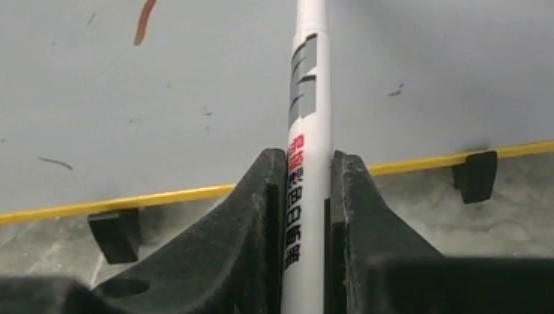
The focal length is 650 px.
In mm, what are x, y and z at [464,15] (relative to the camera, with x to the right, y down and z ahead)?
(64, -48, 215)

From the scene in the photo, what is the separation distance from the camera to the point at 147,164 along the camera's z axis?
0.861 feet

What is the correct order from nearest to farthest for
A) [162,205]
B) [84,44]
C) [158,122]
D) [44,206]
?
[84,44], [158,122], [44,206], [162,205]

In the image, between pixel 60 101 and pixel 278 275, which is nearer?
pixel 278 275

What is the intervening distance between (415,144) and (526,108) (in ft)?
0.157

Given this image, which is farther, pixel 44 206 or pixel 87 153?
pixel 44 206

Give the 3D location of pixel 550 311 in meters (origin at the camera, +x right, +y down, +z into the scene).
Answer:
(0.014, 0.008, 0.033)

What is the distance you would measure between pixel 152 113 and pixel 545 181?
19.2cm

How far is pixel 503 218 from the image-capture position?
1.020ft

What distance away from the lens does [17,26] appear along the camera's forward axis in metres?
0.205

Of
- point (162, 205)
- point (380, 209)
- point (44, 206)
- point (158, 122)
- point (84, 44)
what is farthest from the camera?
point (162, 205)

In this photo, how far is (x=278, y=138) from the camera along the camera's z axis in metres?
0.258

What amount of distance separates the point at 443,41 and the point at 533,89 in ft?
0.169

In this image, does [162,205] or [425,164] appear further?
[162,205]

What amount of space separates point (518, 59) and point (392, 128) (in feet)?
0.184

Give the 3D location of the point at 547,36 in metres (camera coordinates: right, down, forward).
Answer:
(0.099, -0.044, 0.226)

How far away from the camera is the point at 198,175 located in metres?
0.270

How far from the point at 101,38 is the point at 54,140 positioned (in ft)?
0.177

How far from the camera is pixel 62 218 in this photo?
308mm

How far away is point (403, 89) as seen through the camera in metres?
0.242

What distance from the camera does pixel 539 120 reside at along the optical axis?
0.264 meters

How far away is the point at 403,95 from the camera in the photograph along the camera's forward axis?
0.244 metres

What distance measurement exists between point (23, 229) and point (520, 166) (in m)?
0.233
